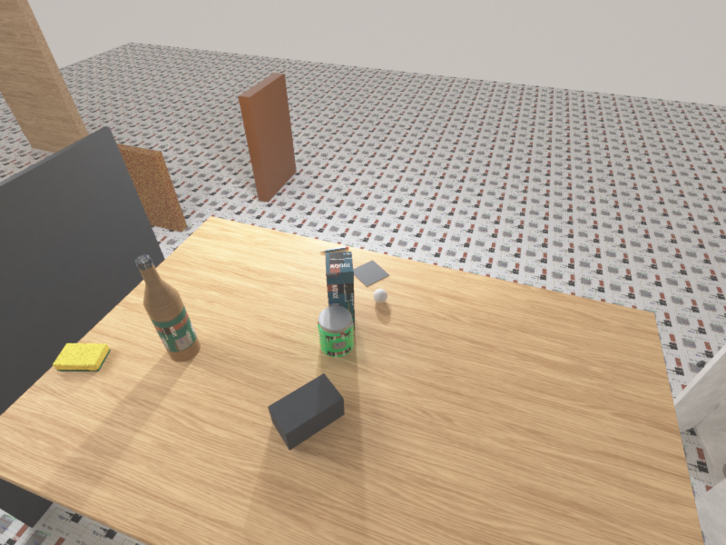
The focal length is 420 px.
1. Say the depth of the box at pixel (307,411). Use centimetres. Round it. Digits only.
87
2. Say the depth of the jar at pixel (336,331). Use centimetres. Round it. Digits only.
98
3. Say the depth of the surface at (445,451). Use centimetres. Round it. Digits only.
88
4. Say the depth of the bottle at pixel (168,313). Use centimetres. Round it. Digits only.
93
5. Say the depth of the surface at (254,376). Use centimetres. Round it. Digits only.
101
